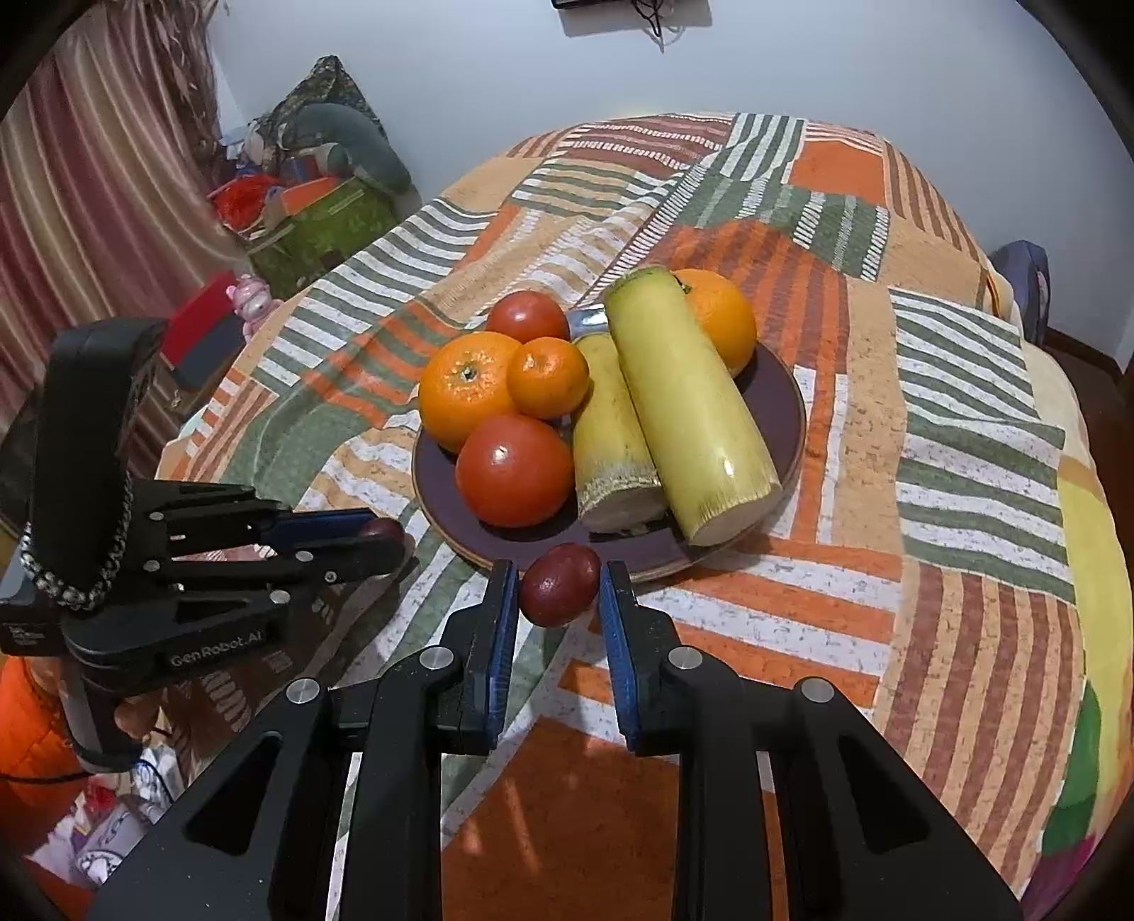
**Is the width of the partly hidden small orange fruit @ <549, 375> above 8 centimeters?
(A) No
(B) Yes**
(A)

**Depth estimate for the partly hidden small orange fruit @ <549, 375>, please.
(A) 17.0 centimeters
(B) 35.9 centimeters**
(A)

